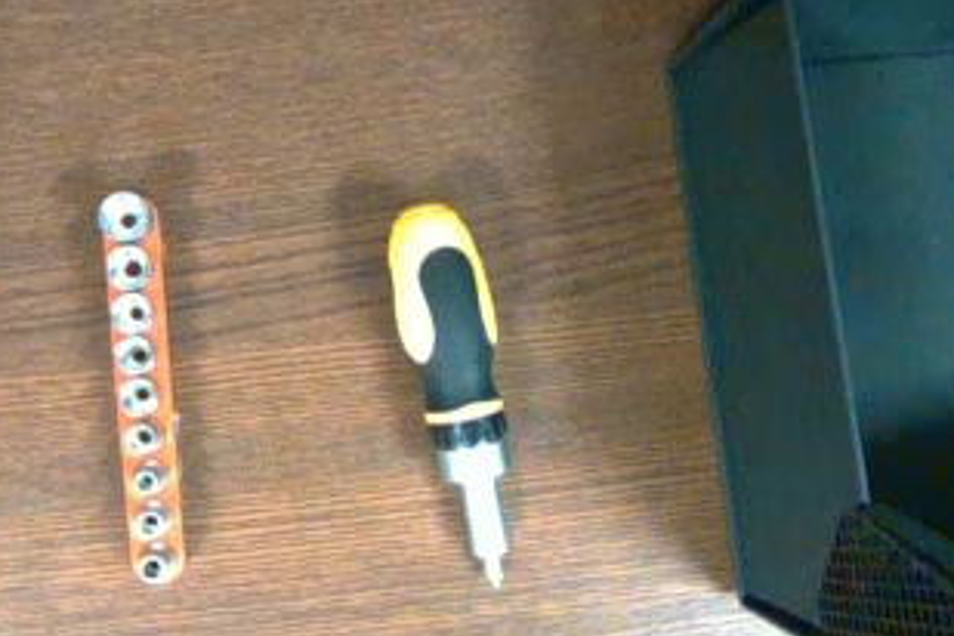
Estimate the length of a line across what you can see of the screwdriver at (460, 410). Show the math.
Real size ≈ 12.0 cm
Edge pixels: (426, 203), (488, 578)
Size in the image = sqrt((488 - 426)^2 + (578 - 203)^2) = 380 px
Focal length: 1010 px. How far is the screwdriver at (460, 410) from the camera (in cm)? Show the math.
Distance = focal length * real size / size in the image = 1010 * 12.0 / 380 = 31.9 cm
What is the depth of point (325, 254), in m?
0.334
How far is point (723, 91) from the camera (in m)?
0.310
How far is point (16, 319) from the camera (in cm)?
32.7
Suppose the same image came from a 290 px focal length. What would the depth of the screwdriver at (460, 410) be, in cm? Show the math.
Distance = focal length * real size / size in the image = 290 * 12.0 / 380 = 9.2 cm
